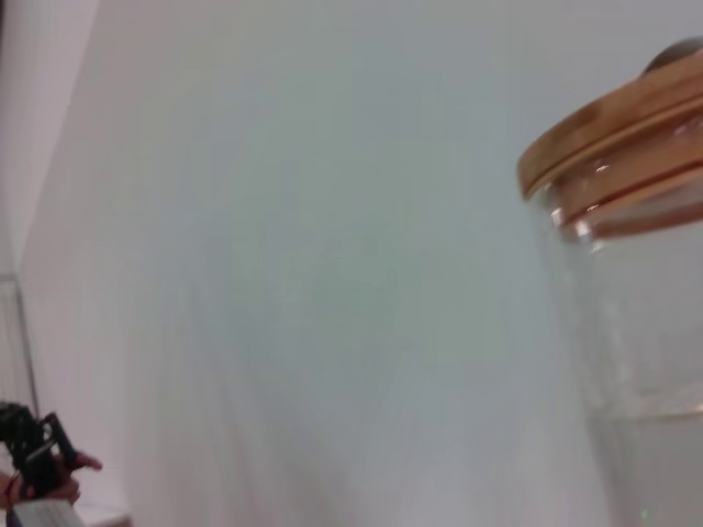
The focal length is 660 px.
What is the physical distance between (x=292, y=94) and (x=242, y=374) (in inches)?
15.78

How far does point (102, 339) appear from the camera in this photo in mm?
1522

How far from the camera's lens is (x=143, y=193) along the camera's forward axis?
1.212 m

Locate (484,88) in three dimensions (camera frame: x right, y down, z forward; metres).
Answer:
(0.099, -0.140, 0.526)

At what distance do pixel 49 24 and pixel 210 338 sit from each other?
1.104 m

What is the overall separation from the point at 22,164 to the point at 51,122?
17.88 inches

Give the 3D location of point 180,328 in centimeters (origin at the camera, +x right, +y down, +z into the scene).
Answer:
(-29.9, 10.6, 111.8)

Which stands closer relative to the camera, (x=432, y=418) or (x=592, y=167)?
(x=592, y=167)

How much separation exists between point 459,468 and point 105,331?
3.681 ft

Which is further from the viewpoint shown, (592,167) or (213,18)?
(213,18)

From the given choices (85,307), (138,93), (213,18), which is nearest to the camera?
(213,18)

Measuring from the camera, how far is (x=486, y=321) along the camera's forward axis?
1.792 feet

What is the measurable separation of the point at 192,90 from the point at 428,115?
0.527 metres

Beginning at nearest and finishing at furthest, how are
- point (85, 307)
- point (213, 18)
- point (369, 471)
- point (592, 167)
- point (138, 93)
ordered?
point (592, 167), point (369, 471), point (213, 18), point (138, 93), point (85, 307)

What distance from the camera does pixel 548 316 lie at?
49.4 centimetres

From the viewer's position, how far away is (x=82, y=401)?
1.727 metres

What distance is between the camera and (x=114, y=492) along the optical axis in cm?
154.6

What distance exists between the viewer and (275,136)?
80.0 centimetres

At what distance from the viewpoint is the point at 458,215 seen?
22.09 inches

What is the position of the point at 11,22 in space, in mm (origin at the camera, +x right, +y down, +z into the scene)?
(-1081, -757, 2085)

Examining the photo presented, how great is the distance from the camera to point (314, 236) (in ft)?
2.451

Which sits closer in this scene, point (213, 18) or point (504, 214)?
point (504, 214)

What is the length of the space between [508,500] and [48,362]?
1.863m
